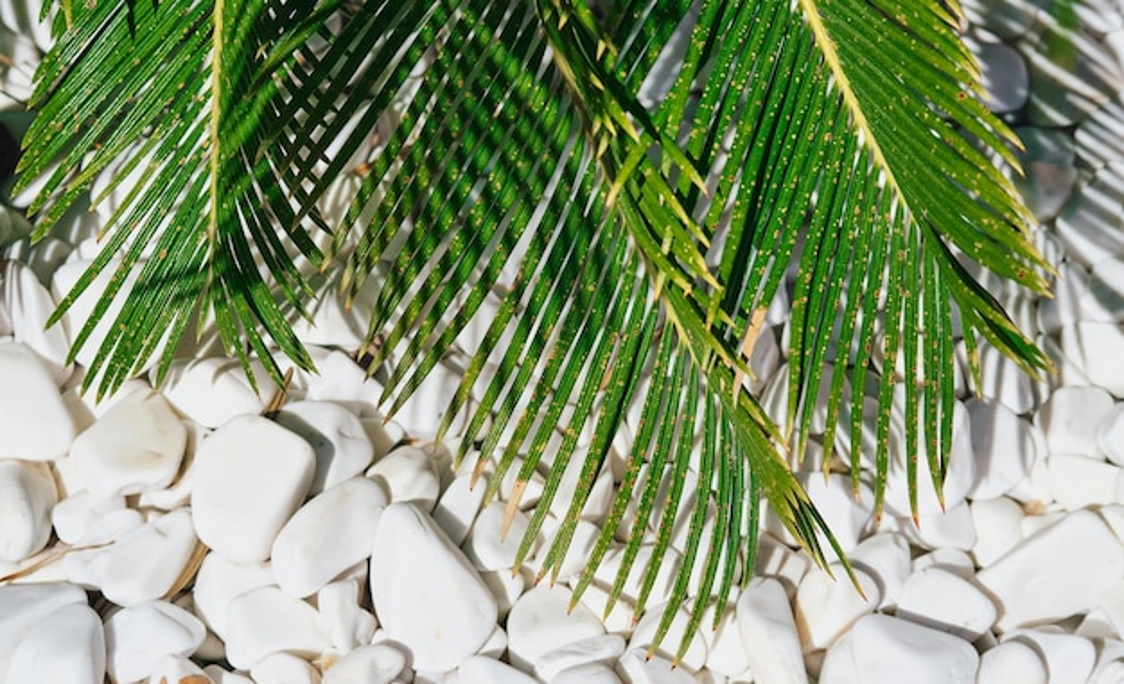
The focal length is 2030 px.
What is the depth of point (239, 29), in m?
0.859
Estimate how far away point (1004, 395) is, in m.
1.019
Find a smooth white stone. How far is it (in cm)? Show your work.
Location: (428, 591)
Edges: (386, 507), (462, 659)
Size in the image = sqrt((462 - 386)**2 + (659 - 507)**2) = 170 px
Physical size ~ 8.0 cm
Distance = focal length * physical size / size in the image = 2030 * 8.0 / 170 = 95.5 cm
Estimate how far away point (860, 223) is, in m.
0.835
